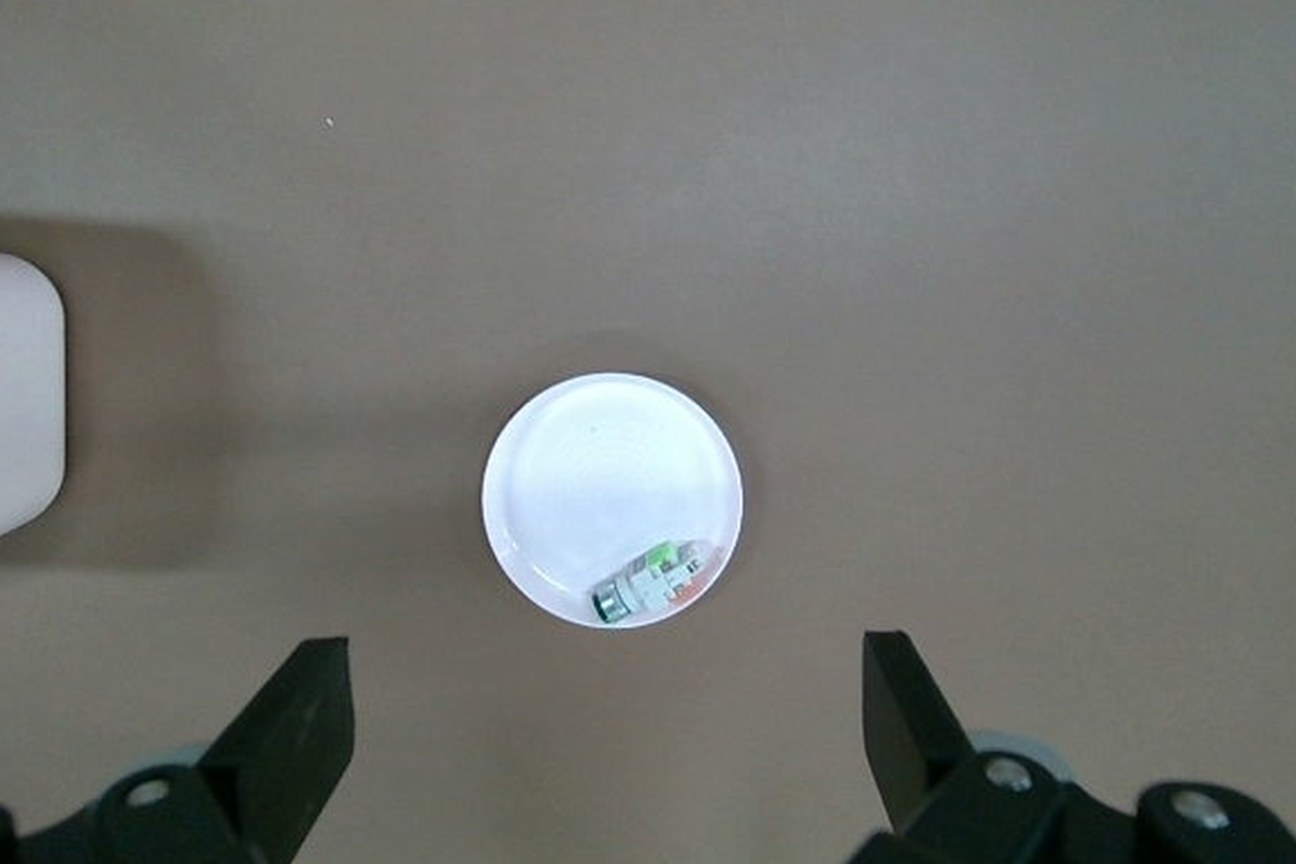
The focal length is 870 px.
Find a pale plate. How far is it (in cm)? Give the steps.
Position in the image: (610, 466)
Opposite edges: (482, 501), (741, 501)
Size in pixels = 741 - 482 = 259 px
Actual size ~ 18.4 cm
Depth = focal length * actual size / size in pixels = 870 * 18.4 / 259 = 61.8 cm
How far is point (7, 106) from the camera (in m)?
0.617
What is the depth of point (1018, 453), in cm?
62.6
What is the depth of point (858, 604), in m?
0.636
